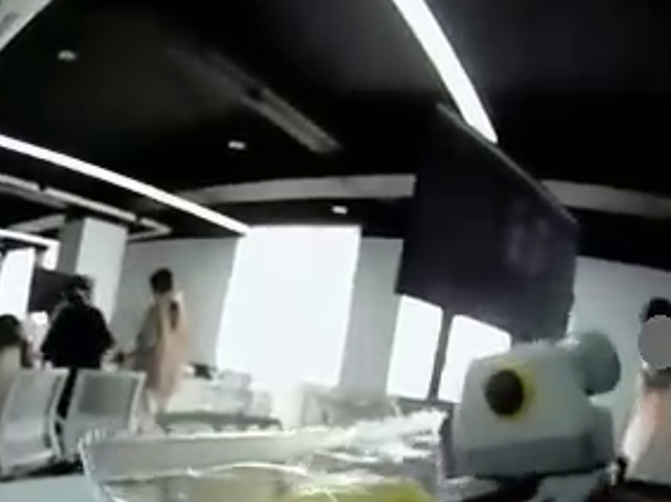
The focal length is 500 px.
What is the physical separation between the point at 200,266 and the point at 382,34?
2.91m

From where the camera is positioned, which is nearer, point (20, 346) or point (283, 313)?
point (20, 346)

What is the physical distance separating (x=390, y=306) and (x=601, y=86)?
6.912 feet

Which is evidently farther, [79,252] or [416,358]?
[79,252]

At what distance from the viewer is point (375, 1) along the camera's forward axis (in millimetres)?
2034

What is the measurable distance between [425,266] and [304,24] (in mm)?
1901

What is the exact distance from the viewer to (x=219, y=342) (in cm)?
413.2

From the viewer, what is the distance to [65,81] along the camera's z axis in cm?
276.4

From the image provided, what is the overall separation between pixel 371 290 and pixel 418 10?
2352 mm

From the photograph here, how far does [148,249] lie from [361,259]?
7.732 feet

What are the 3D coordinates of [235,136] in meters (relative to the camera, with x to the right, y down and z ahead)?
(-0.667, -0.816, 3.369)

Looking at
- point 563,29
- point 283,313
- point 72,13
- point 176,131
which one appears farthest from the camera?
point 283,313

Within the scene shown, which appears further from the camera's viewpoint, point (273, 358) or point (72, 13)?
point (273, 358)

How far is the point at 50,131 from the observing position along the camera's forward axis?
338.3 centimetres

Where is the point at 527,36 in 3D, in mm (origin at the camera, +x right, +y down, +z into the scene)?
(797, -977, 1927)

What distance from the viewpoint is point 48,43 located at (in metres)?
2.39

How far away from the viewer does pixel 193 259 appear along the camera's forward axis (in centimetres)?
454.6

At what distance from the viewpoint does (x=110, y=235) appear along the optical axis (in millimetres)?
4686

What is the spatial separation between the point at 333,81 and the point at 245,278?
2.07m

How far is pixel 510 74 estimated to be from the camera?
2.19m

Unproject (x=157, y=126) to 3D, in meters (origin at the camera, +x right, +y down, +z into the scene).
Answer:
(-1.218, -0.935, 3.332)

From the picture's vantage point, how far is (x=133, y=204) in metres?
4.61

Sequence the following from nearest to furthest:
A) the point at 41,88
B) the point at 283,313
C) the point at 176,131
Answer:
the point at 41,88 → the point at 176,131 → the point at 283,313
